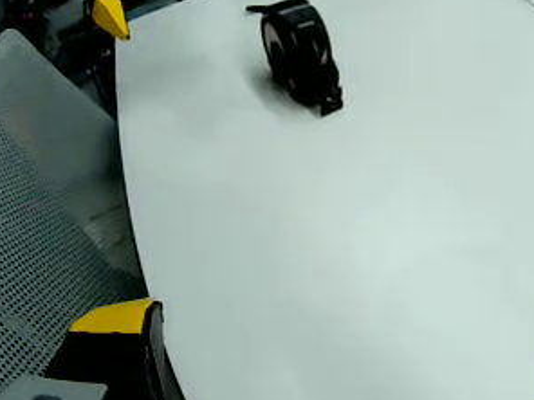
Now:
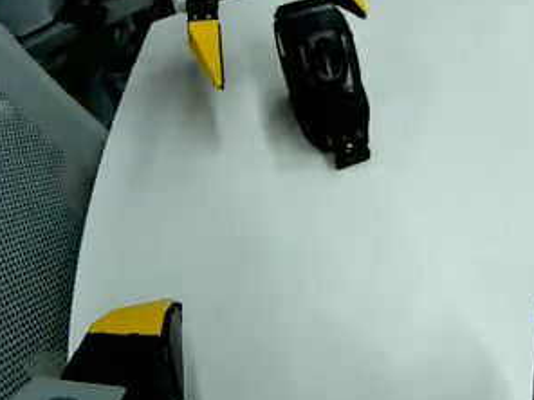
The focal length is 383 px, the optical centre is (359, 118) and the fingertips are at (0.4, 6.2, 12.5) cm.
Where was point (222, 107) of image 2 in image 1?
[215, 86]
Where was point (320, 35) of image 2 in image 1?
[305, 24]
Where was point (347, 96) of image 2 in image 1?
[323, 66]
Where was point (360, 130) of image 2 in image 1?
[335, 88]
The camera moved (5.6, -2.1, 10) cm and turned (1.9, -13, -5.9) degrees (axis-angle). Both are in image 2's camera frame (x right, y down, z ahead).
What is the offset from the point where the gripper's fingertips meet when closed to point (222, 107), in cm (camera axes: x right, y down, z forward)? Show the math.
In image 1: (215, 86)
Lens distortion: small
Without the rotation = (215, 86) rotated by (-1.9, 13, 5.9) degrees = (311, 91)
Shift in x = 311 - 222 = 89 px
Pixels from centre = 311 - 359 = -48 px
Depth = (focal length × move right - pixels from centre × move ahead) / shift = (383 × 5.6 - (-48) × 10) / 89 = (2144.8 - (-480)) / 89 = 2624.8 / 89 = 29.5 cm
Right of the camera ≈ -11.0 cm
Down from the camera ≈ -0.9 cm
Offset = (right, down, depth) - fingertips = (-11.0, -0.9, 29.5) - (0.4, 6.2, 12.5) = (-11.4, -7.1, 17.0) cm
Would closing now pinch that exact spot? no
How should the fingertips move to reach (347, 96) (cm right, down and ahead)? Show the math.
In image 1: (323, 66)
Lens distortion: small
Without the rotation = (323, 66) rotated by (-1.9, 13, 5.9) degrees = (415, 80)
Shift in x = 415 - 347 = 68 px
Pixels from centre = 415 - 359 = 56 px
Depth = (focal length × move right - pixels from centre × move ahead) / shift = (383 × 5.6 - 56 × 10) / 68 = (2144.8 - 560) / 68 = 1584.8 / 68 = 23.3 cm
Right of the camera = (x - centre x) × depth / focal length = (347 - 359) × 23.3 / 383 = -0.7 cm
Down from the camera = (y - centre y) × depth / focal length = (96 - 118) × 23.3 / 383 = -1.3 cm
Offset = (right, down, depth) - fingertips = (-0.7, -1.3, 23.3) - (0.4, 6.2, 12.5) = (-1.1, -7.5, 10.8) cm
Would closing now pinch that exact spot? no
